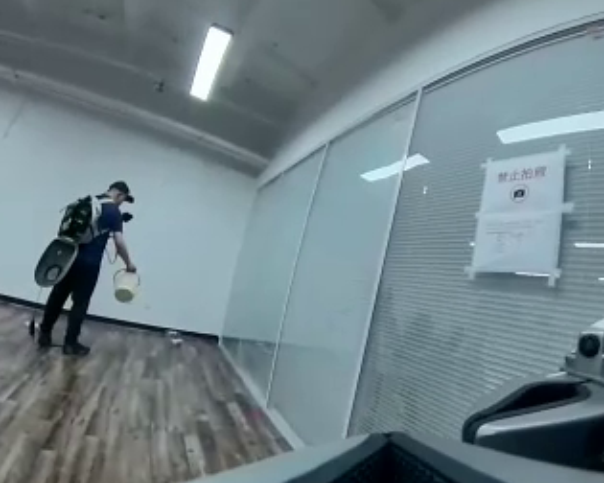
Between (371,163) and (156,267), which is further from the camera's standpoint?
(156,267)

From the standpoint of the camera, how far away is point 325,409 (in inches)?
60.56

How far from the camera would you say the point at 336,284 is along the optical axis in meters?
1.810

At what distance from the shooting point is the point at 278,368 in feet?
7.326

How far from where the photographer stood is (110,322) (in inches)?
148.48

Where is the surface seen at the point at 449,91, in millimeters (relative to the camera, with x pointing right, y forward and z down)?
(745, 1400, -854)

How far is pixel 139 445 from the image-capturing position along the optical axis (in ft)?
4.494

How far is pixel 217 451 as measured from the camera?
148.9 centimetres

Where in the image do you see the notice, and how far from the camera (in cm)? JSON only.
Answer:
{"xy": [520, 217], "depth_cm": 85.0}

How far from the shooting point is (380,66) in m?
2.227

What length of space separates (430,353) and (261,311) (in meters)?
2.113

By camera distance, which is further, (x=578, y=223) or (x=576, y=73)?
(x=576, y=73)

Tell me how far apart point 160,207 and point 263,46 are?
2.454 metres

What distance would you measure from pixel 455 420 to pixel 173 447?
1.560 m

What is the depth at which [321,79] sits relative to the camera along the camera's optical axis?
138.36 inches

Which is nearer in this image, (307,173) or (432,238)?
(432,238)

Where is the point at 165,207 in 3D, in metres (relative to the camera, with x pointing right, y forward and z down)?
(-1.921, 4.191, -0.502)

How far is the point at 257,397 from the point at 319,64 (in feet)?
11.888
